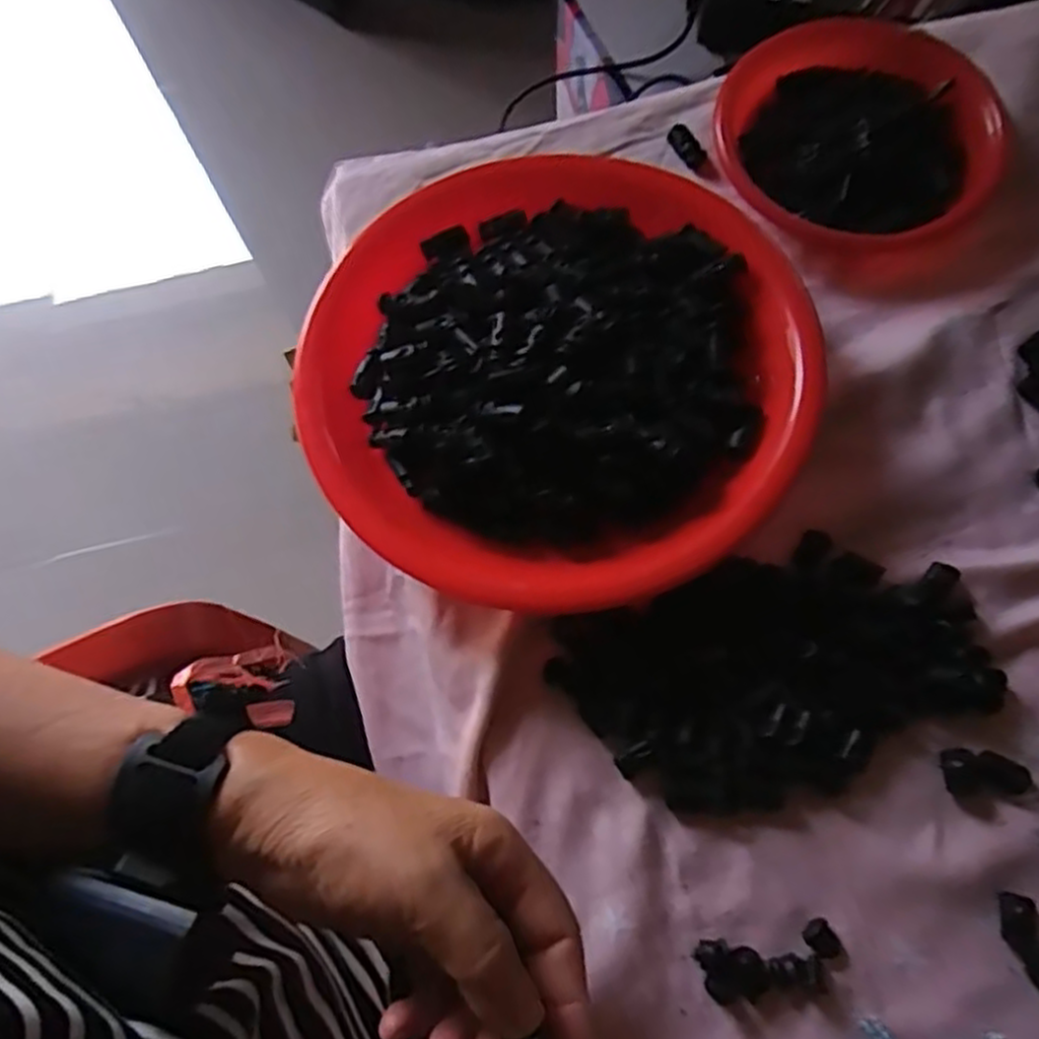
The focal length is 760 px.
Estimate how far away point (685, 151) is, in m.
0.47
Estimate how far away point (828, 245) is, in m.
0.43
